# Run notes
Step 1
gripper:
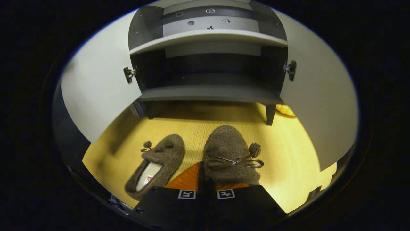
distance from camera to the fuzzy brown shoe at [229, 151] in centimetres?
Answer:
13.5
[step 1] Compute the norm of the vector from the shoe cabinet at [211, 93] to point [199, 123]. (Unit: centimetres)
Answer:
13.2
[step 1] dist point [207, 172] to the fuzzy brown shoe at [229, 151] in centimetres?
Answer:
4.6
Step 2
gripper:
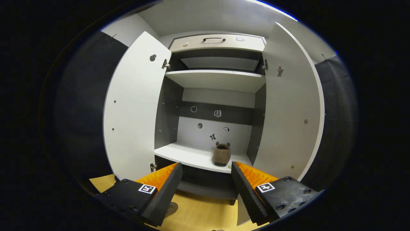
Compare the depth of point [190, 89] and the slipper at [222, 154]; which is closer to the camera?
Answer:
slipper at [222, 154]
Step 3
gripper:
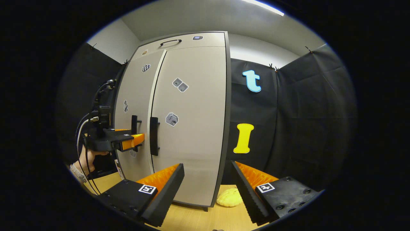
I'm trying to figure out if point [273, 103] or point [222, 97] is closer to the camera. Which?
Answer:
point [222, 97]
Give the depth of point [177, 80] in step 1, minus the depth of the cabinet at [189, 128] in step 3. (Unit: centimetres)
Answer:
8.3
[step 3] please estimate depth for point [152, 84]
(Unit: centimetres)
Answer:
31.5
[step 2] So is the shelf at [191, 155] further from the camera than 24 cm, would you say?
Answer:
yes
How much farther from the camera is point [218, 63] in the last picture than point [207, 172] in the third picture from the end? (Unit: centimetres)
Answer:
19.9
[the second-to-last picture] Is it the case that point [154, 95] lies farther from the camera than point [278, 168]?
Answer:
yes
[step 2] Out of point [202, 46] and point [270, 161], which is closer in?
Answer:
point [270, 161]
